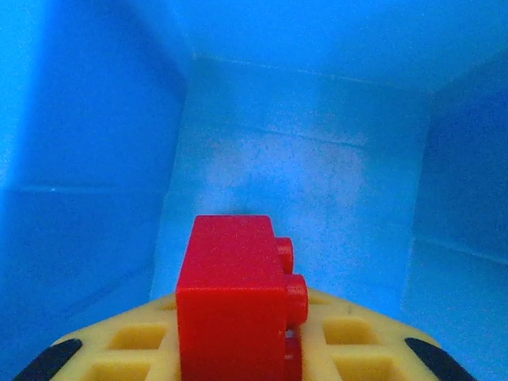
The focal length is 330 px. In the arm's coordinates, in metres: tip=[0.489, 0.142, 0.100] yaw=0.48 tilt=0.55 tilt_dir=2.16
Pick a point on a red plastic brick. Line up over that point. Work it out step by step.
Red plastic brick: pixel (234, 302)
Spot straight below the gripper: (242, 303)
Offset right in the image ≈ 0.001 m
Offset up in the image ≈ 0.011 m
Image right, in the arm's axes = (cos(yaw), sin(yaw)) = (cos(0.48), sin(0.48)) = (0.887, 0.462)
Image up, in the arm's axes = (-sin(yaw), cos(yaw)) = (-0.462, 0.887)
Move = offset right · image right + offset up · image up = 0.001 · (0.887, 0.462) + 0.011 · (-0.462, 0.887) = (-0.004, 0.010) m
Target = tip + move = (0.489, 0.142) + (-0.004, 0.010) = (0.485, 0.152) m
Distance to move = √((-0.004)² + 0.010²) = 0.011 m
Already lined up (within 0.02 m)? 0.011 < 0.02, so yes
